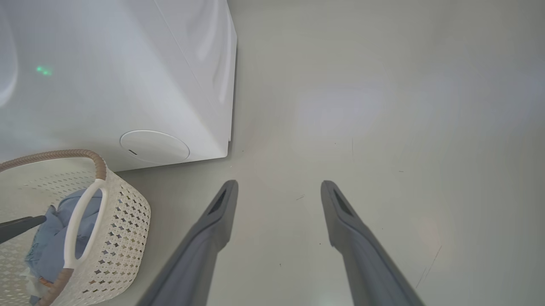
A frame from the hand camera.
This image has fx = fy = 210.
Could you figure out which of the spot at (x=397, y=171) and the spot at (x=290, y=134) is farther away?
the spot at (x=290, y=134)

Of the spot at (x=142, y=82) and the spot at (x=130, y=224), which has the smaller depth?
the spot at (x=142, y=82)

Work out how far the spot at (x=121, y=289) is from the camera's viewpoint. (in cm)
about 30.2 centimetres

